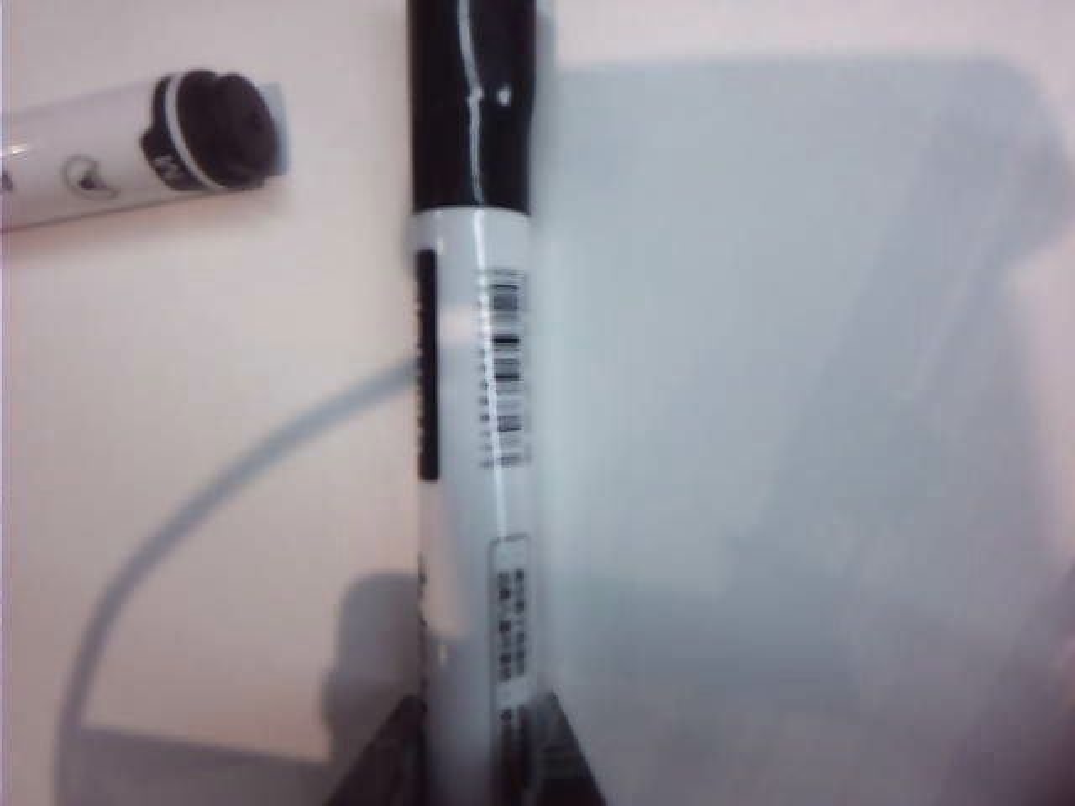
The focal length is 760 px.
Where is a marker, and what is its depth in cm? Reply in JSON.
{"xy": [472, 49], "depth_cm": 8.4}
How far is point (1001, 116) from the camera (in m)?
0.088
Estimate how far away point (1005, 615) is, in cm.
9.0
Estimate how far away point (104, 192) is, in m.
0.103
